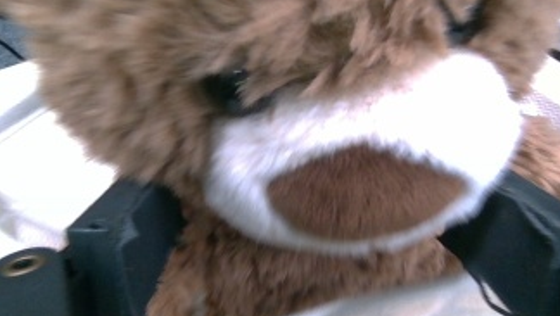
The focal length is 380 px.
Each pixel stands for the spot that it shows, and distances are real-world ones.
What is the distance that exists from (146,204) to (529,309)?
0.08m

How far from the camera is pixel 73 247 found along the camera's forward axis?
0.222 feet

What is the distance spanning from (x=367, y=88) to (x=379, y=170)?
16 millimetres

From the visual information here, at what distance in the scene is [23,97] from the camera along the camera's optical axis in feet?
1.03

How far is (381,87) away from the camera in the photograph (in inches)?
2.69

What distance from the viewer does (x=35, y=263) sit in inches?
2.58

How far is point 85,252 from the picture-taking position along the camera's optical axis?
68 mm

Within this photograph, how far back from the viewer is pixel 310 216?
0.07 meters

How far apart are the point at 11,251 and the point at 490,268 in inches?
11.36

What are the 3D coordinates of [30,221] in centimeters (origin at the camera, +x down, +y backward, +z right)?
(4.6, -26.5, -17.7)

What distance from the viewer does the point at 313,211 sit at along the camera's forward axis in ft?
0.25

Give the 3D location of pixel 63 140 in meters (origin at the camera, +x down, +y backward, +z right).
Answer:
(-0.014, -0.299, -0.173)

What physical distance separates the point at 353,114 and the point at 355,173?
0.038 ft

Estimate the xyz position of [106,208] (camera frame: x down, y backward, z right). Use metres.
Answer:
(0.010, -0.074, -0.034)

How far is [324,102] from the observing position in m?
0.07

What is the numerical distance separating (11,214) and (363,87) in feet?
0.95

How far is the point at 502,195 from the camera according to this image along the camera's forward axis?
0.08 metres
